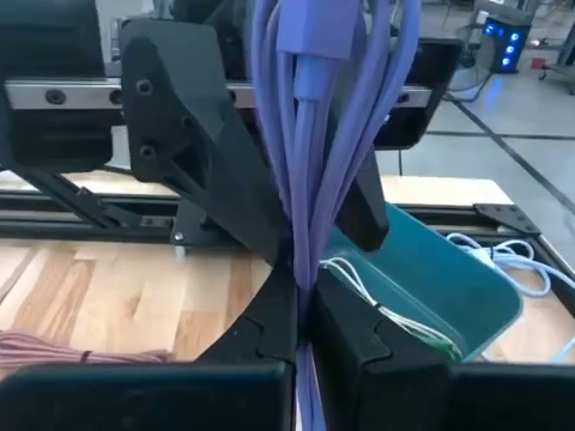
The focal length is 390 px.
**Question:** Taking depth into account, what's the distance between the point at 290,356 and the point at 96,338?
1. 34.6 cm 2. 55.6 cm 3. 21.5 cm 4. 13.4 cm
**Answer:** 1.

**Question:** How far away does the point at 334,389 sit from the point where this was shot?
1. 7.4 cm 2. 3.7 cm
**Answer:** 1.

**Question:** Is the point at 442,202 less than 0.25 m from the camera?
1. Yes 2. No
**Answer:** 2.

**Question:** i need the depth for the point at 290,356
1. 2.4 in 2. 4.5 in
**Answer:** 1.

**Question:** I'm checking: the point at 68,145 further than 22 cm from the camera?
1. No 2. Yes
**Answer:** 1.

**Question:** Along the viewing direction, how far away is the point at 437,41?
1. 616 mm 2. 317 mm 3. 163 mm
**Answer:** 3.

